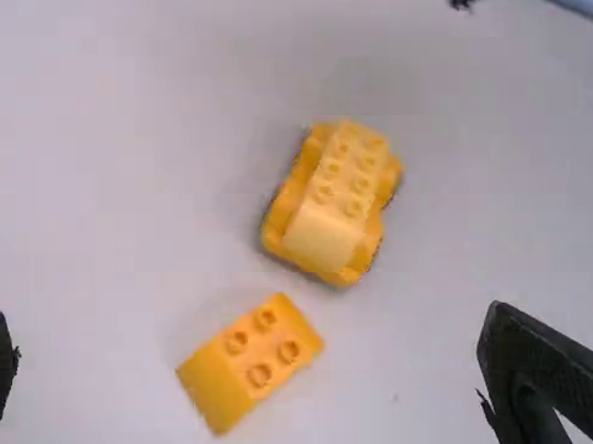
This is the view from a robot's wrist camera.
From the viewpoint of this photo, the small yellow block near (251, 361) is 7.8 inches away.
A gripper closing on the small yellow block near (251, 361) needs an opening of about 1.2 inches.
